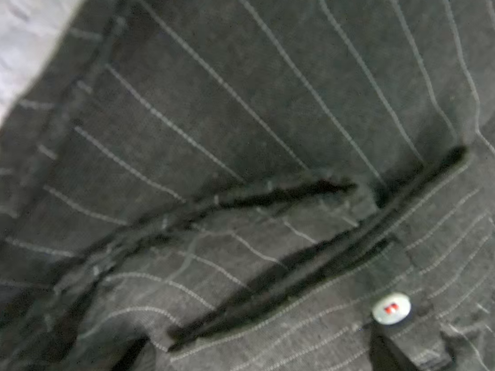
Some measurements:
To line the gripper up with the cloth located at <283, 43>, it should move 0.5 centimeters to the right and 8.3 centimeters up.
